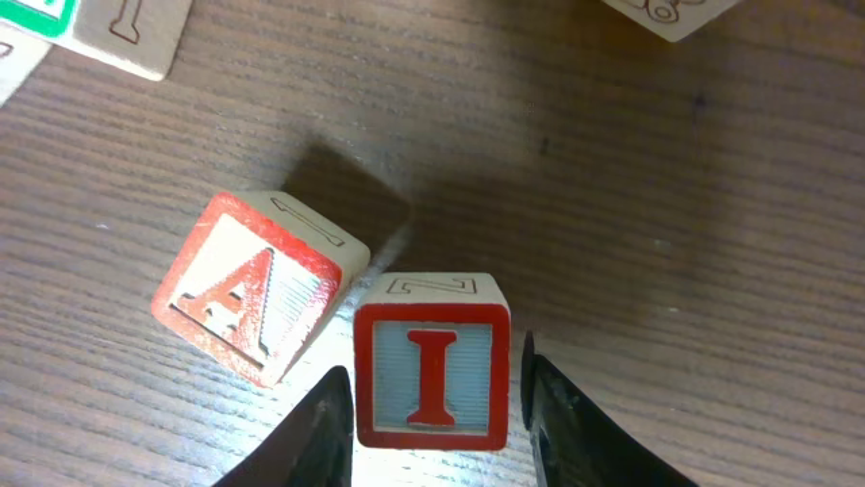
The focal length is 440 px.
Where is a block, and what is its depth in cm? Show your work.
Pixel: (434, 315)
Edge pixels: (356, 361), (507, 361)
Size in the image = 507 − 356 = 151 px
Physical size ≈ 2.9 cm
Distance = focal length × physical size / size in the image = 440 × 2.9 / 151 = 8.5 cm
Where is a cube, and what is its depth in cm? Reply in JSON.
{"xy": [125, 33], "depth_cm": 9.3}
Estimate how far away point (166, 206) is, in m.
0.115
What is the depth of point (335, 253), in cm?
9.0
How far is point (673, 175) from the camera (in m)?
0.108
